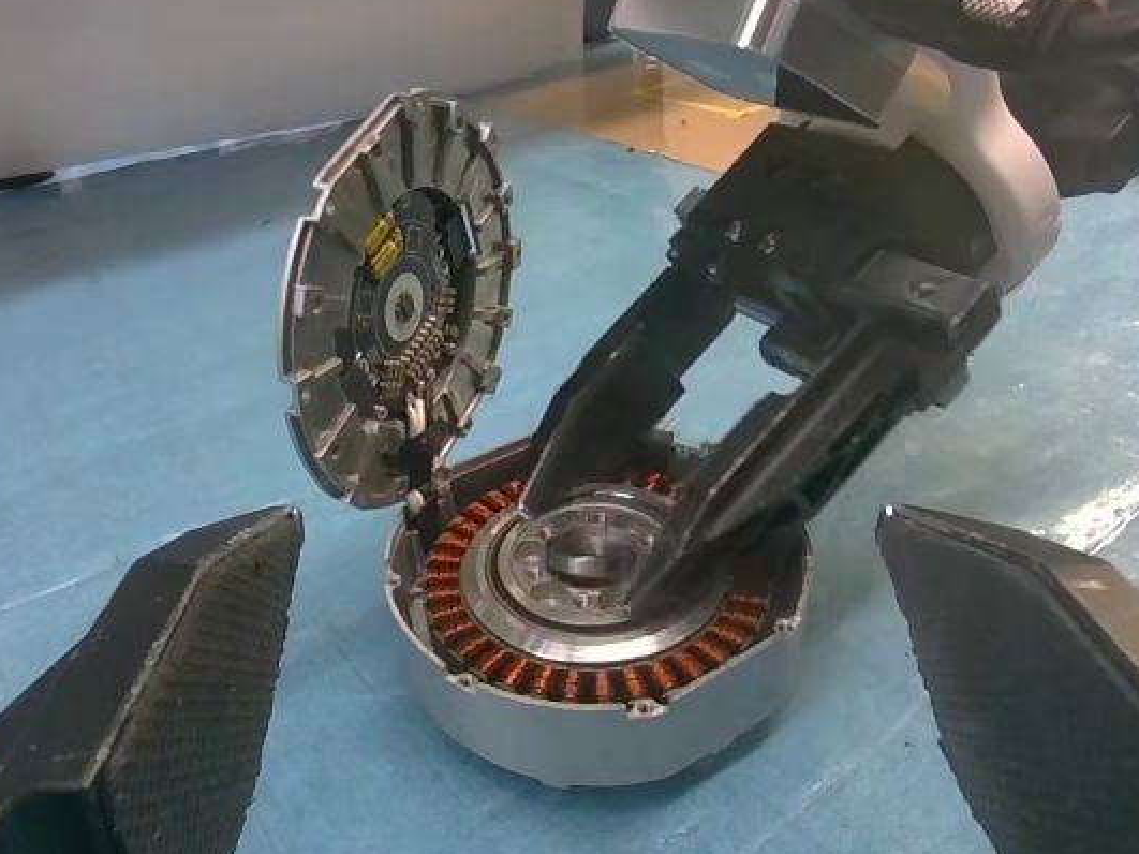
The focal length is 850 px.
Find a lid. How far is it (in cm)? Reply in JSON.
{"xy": [404, 254], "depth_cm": 18.5}
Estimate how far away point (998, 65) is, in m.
0.13
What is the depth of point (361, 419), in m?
0.18
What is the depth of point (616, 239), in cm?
43.5
